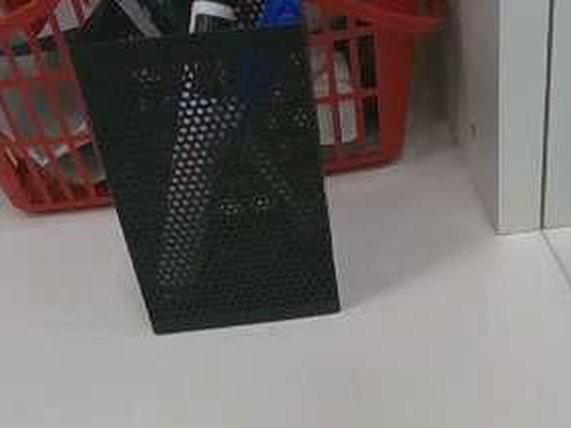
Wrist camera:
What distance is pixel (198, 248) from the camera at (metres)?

around 0.283 m

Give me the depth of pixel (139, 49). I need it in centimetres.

around 24.9 cm

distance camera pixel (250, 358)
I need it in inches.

around 11.1 in

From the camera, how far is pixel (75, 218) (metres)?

around 0.400 m

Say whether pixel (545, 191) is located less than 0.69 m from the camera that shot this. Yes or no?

yes

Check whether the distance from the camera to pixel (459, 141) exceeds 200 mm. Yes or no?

yes

